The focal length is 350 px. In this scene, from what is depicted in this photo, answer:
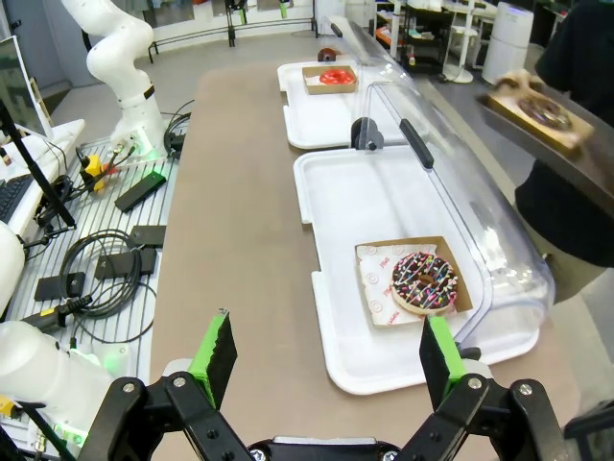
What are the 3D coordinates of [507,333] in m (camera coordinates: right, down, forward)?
(0.259, 0.123, 0.390)

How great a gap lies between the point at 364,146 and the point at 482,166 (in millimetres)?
294

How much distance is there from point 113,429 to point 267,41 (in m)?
3.901

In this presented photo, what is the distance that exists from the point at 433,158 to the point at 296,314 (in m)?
0.269

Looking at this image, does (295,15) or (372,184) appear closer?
(372,184)

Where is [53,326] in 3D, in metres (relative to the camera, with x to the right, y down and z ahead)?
(-0.533, 0.183, 0.578)

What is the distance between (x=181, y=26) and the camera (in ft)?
10.449

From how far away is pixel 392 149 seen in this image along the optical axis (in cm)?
67.5

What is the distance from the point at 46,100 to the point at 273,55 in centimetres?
276.2

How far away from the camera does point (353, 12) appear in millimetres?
3132

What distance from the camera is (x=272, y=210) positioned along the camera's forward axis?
23.76 inches

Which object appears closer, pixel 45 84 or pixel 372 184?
pixel 372 184

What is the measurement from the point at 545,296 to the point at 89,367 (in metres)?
0.666

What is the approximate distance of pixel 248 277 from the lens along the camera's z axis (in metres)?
0.516

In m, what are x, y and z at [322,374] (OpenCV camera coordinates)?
(0.019, 0.170, 0.416)

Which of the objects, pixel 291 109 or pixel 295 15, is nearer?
pixel 291 109

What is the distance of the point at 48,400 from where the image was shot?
1.178 feet

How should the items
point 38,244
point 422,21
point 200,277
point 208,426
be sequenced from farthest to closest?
point 422,21 > point 38,244 > point 200,277 > point 208,426

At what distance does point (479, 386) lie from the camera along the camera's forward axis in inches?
3.59

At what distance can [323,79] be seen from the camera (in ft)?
2.855

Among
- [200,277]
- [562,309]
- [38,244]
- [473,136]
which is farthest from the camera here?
[473,136]

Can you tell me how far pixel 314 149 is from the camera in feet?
2.334

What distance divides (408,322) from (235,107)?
698 millimetres
